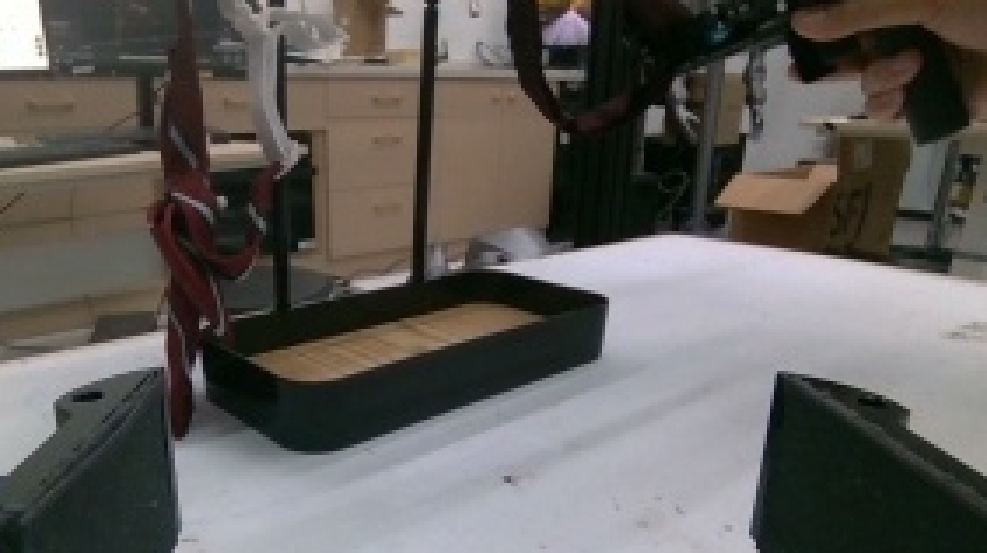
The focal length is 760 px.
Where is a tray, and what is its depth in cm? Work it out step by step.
Location: (390, 334)
Edges: (213, 400), (603, 318)
Size in pixels = √((603 − 213)² + (400 − 318)²) = 399 px
Real size ≈ 19.8 cm
Distance from the camera = focal length × real size ÷ size in pixels = 760 × 19.8 ÷ 399 = 37.7 cm
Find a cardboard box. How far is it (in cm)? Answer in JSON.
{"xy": [810, 208], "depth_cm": 206.4}
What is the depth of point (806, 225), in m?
2.091
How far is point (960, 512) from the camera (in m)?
0.066
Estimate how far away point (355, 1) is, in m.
3.007
